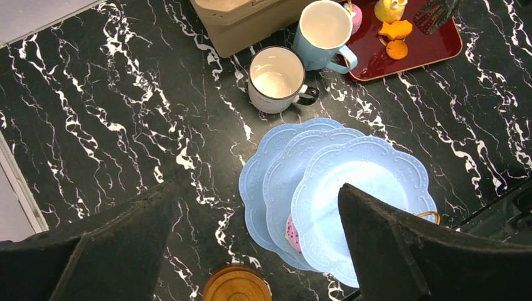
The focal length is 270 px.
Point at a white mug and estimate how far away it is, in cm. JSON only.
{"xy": [278, 89], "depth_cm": 41.7}
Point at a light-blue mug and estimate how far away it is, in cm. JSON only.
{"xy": [325, 21], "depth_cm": 41.9}
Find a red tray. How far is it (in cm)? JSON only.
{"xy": [433, 48], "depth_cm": 53.8}
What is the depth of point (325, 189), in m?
0.286
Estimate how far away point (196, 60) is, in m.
0.512
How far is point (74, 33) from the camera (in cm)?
50.5
